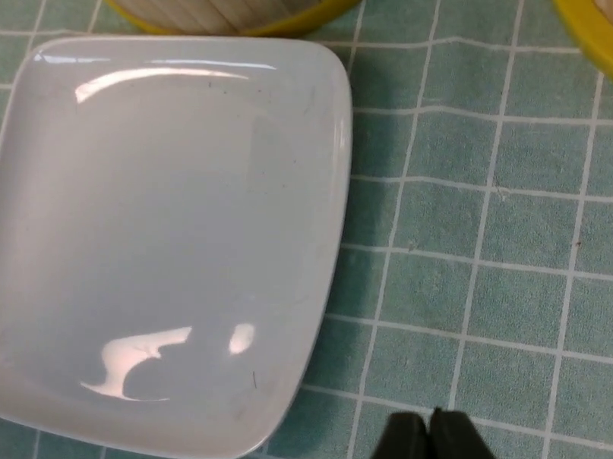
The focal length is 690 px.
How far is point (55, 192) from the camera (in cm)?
43.1
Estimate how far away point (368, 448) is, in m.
0.35
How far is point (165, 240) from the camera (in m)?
0.40
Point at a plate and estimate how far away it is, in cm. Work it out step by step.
Position in the image: (137, 309)
Edges: (102, 443), (203, 38)
Span in pixels = sqrt((203 - 102)**2 + (443 - 38)**2) = 417 px
Actual span ~ 23.7 cm
Depth = focal length * actual span / span in pixels = 690 * 23.7 / 417 = 39.2 cm
